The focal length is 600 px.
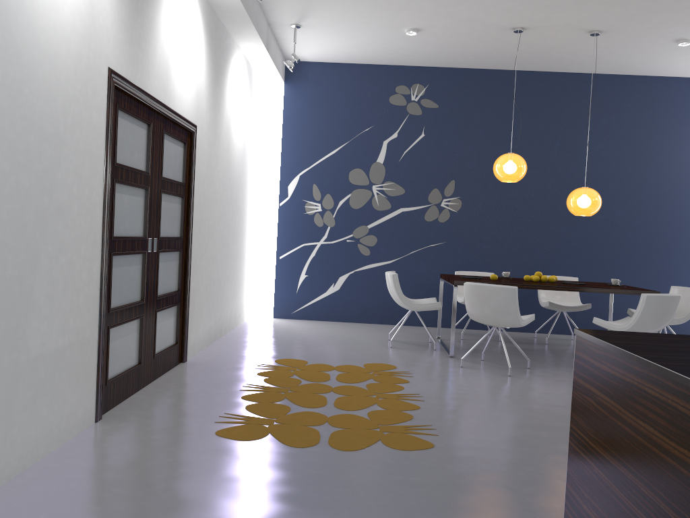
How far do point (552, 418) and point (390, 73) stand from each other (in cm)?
539

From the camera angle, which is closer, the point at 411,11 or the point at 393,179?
the point at 411,11

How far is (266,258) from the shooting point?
8482mm

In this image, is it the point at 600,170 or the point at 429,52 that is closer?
the point at 429,52

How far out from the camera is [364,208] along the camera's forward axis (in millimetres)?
8107

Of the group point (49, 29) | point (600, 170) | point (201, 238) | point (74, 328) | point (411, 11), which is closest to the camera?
point (49, 29)

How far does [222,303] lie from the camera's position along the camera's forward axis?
6500mm

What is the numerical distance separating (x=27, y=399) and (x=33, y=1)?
70.7 inches

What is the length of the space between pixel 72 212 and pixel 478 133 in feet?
19.8

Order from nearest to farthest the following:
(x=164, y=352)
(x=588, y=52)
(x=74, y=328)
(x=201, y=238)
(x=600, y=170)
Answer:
(x=74, y=328) → (x=164, y=352) → (x=201, y=238) → (x=588, y=52) → (x=600, y=170)

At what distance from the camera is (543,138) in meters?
7.98

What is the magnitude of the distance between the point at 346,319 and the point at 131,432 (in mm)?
4955

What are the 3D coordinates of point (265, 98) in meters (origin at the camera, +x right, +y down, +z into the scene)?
(-1.11, -2.26, 8.40)

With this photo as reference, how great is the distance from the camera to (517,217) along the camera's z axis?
8.04m

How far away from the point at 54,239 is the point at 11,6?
105 centimetres

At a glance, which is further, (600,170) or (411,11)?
(600,170)

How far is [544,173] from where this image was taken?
315 inches

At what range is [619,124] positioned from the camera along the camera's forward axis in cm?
794

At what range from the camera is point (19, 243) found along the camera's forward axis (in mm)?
2639

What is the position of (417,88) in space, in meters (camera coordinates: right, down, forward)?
(0.97, -2.29, 8.02)

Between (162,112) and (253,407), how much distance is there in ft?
7.16

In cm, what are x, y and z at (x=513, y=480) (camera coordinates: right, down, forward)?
(83, 110, 296)

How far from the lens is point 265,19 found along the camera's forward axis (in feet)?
21.3
